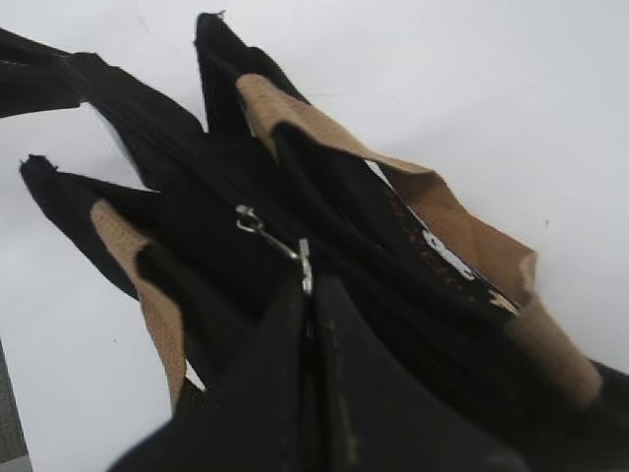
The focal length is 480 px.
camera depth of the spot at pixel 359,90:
0.379 meters
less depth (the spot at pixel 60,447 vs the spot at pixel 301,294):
The spot at pixel 301,294
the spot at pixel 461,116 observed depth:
0.348 meters
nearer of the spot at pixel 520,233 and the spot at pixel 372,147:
The spot at pixel 520,233
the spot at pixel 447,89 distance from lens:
0.358 meters
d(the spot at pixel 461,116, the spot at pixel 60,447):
0.367 meters
